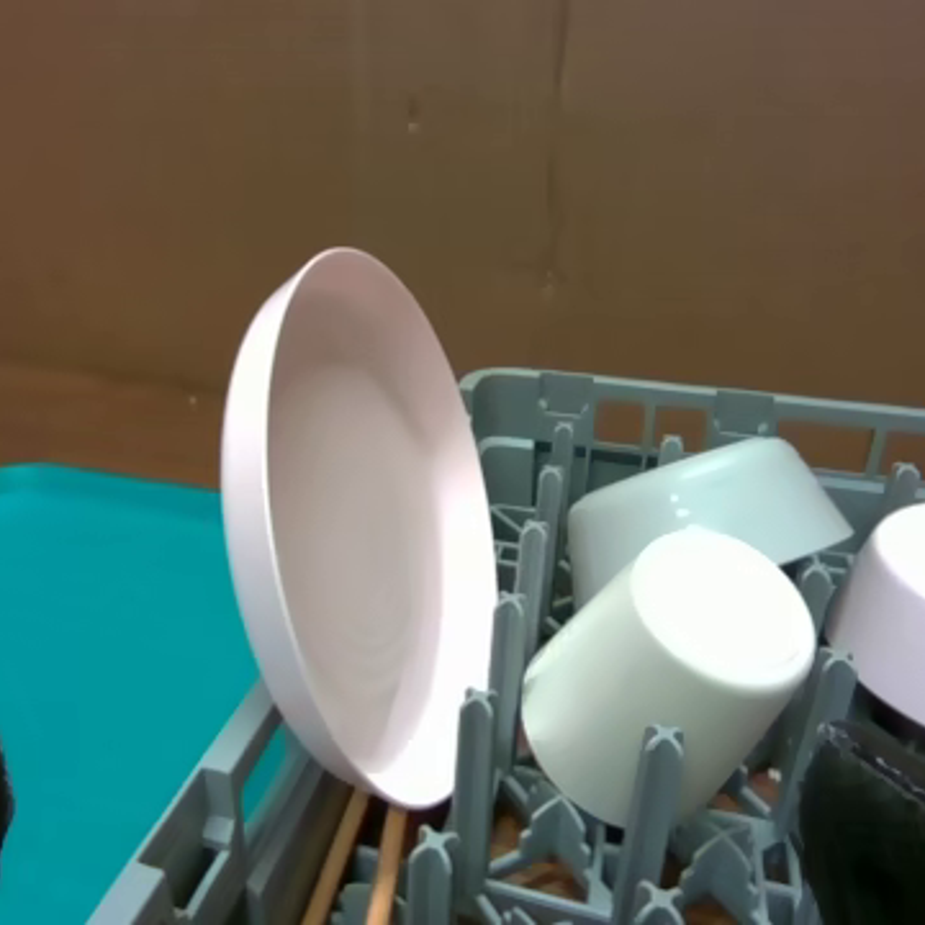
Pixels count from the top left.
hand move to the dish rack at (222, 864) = 1.8 inches to the left, 4.1 inches down, 2.8 inches forward.
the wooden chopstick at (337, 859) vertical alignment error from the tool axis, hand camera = 6.1 inches down.
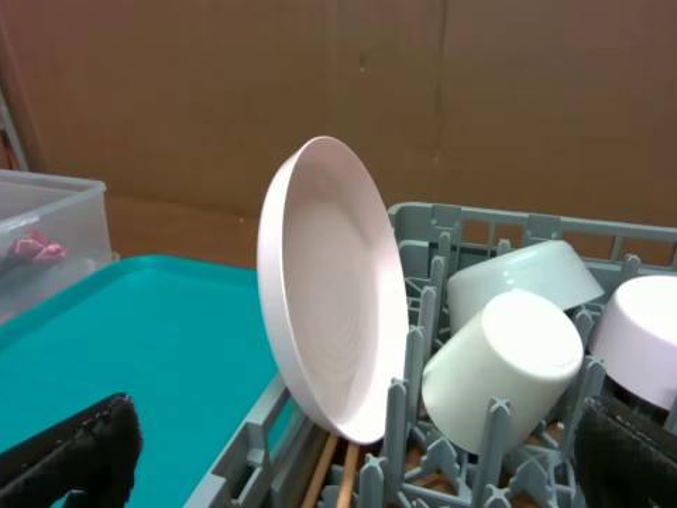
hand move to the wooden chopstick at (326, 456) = 0.7 inches to the left, 6.0 inches down, 4.9 inches forward.
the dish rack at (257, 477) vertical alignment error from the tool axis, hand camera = 4.2 inches down.
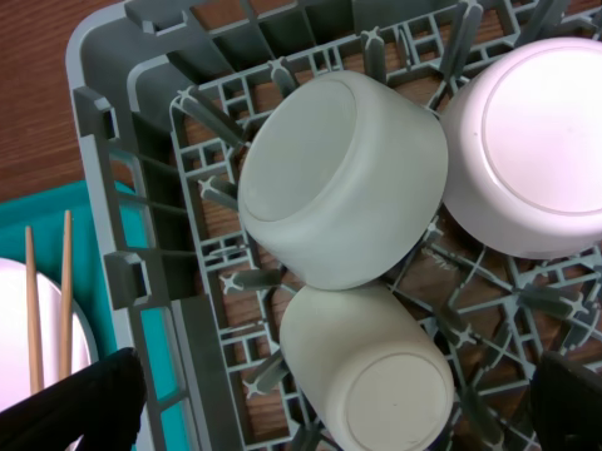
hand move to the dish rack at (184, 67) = 4.2 inches to the left, 2.1 inches up, 8.9 inches forward.
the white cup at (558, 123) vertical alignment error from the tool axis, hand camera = 1.4 inches up.
